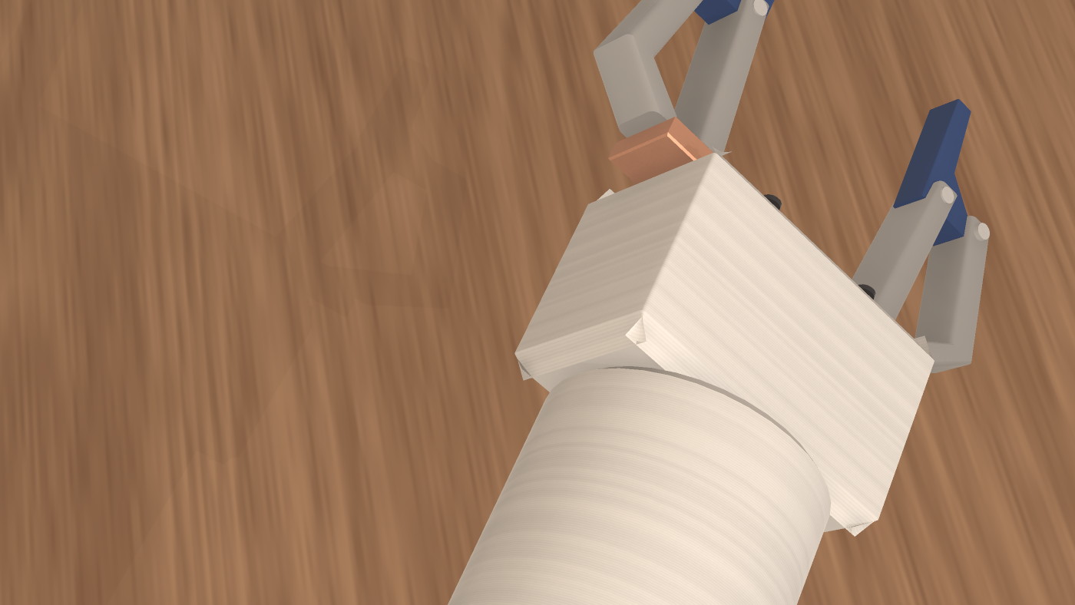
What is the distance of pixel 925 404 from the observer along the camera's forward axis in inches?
28.16

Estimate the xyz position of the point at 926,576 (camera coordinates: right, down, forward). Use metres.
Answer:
(0.129, 0.091, 0.678)

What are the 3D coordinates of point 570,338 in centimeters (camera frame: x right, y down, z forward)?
(0.7, 0.8, 44.9)

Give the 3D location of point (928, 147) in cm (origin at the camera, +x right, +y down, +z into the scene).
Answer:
(10.3, -4.1, 53.6)

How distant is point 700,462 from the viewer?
1.380 ft

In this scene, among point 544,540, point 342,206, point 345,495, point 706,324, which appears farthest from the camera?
point 342,206

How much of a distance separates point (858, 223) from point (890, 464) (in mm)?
303

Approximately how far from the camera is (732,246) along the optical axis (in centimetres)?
45.1

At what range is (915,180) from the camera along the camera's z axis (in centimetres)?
53.0

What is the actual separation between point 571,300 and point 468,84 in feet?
1.145

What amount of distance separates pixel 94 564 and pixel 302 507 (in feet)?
0.235

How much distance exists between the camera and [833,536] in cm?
68.6

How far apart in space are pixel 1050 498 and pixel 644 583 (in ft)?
1.077

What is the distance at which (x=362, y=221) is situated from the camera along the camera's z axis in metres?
0.759

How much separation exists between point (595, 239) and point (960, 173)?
336 mm

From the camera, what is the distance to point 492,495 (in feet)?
2.279

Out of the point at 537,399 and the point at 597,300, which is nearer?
the point at 597,300

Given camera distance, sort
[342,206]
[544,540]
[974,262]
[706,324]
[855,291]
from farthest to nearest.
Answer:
[342,206], [974,262], [855,291], [706,324], [544,540]

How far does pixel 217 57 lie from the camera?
31.65 inches

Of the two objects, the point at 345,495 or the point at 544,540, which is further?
the point at 345,495

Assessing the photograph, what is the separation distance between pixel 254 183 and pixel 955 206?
323 mm

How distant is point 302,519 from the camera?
2.262ft

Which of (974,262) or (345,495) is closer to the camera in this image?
(974,262)
